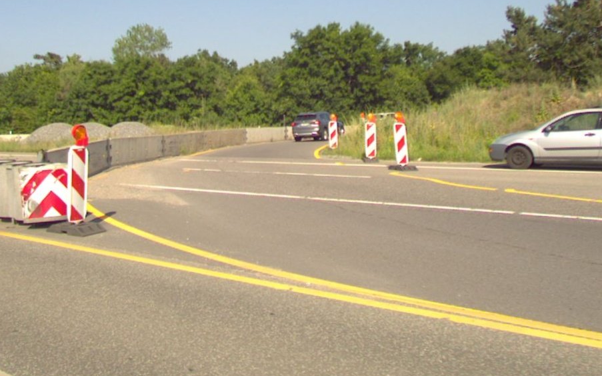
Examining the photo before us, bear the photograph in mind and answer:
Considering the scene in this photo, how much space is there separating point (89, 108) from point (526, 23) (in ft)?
140

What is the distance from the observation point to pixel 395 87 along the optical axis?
6823 cm

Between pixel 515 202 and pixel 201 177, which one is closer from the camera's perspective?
pixel 515 202

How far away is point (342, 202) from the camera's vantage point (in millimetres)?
11074

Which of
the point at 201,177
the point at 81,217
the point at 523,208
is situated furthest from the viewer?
the point at 201,177

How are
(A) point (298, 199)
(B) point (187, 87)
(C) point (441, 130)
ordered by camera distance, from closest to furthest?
(A) point (298, 199) → (C) point (441, 130) → (B) point (187, 87)

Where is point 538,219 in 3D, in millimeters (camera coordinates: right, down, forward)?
(3068, 375, 9173)

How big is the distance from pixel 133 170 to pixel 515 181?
10524 millimetres

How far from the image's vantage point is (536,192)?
11.8 m

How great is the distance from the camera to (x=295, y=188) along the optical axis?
13296 mm

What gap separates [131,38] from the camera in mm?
68799

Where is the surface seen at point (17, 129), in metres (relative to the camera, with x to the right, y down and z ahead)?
(-28.77, -5.69, 64.76)

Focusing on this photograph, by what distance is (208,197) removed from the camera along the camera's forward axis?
12.1 meters

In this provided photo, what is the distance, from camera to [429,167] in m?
18.3

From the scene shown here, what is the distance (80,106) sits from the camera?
212 ft

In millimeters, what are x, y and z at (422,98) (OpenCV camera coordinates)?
(12245, -9027, 69275)

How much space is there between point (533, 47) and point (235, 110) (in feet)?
107

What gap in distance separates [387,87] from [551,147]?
53.1 meters

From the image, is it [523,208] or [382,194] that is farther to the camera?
[382,194]

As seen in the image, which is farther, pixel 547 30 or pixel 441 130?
pixel 547 30

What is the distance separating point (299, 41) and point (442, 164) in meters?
50.6

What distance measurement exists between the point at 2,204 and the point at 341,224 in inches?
205

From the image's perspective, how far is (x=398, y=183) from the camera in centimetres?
1368
